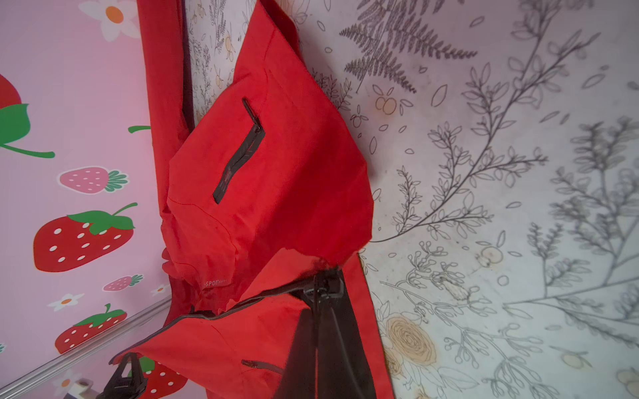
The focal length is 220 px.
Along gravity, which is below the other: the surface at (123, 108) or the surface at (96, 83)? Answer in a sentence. It's the surface at (123, 108).
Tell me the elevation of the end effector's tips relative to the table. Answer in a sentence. I'd estimate 8.6 cm.
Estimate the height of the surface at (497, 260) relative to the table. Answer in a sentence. It's 0.0 cm up.
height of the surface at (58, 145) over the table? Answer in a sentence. It's 16.0 cm up.
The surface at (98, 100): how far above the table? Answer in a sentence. It's 9.4 cm up.
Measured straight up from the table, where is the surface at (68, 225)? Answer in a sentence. It's 19.9 cm up.
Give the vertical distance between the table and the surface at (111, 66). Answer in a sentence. It's 6.8 cm up.
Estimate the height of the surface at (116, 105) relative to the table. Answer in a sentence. It's 7.3 cm up.
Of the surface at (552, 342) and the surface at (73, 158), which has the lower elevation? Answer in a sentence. It's the surface at (552, 342).
